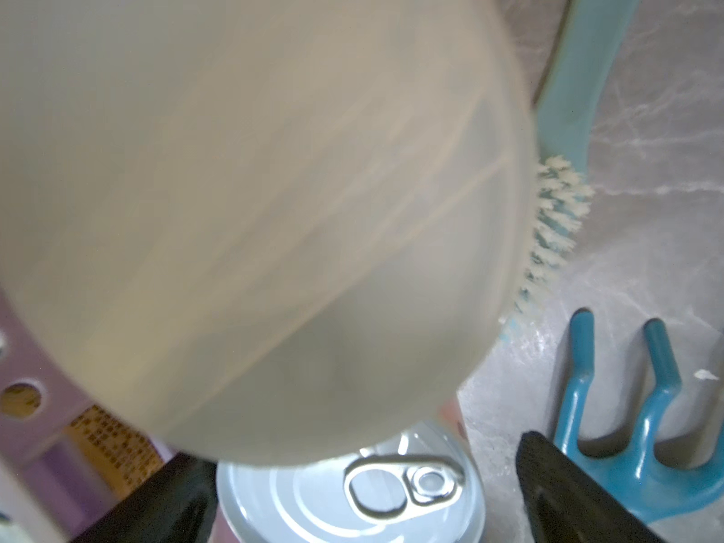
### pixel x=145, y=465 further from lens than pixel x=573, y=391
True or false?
False

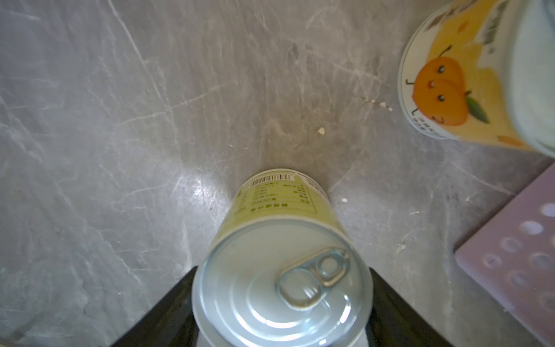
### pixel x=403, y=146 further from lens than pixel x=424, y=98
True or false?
True

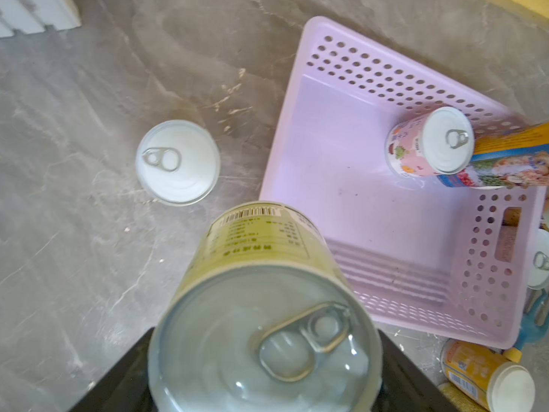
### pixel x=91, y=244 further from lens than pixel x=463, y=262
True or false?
False

